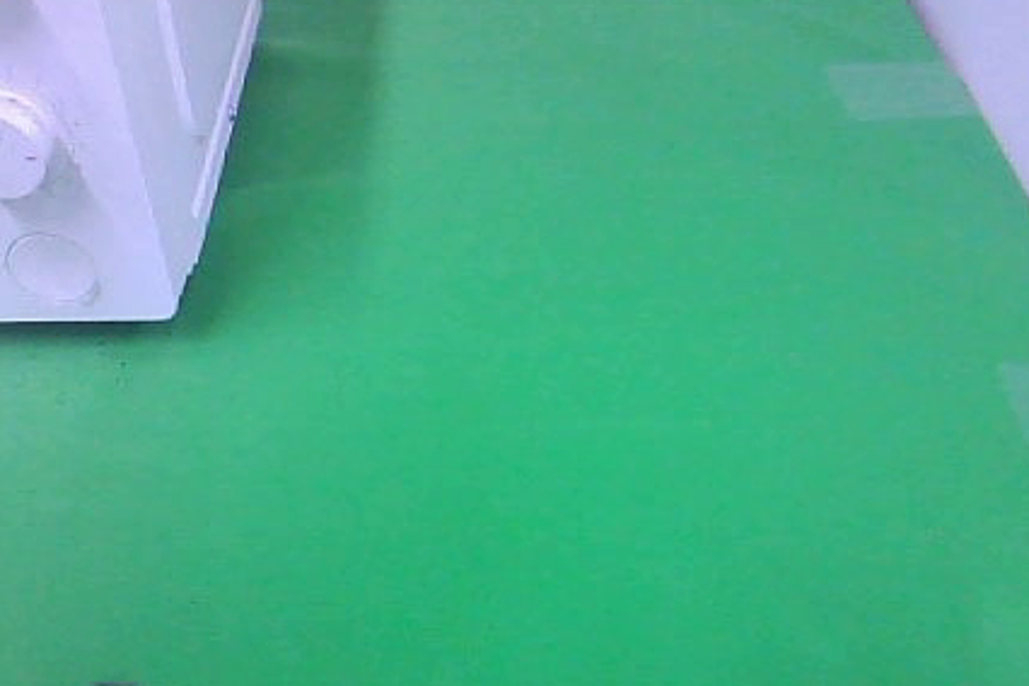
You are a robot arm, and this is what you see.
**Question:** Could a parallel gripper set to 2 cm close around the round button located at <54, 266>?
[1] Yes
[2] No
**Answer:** [2]

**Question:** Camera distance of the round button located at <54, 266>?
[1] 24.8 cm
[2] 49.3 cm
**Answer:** [2]

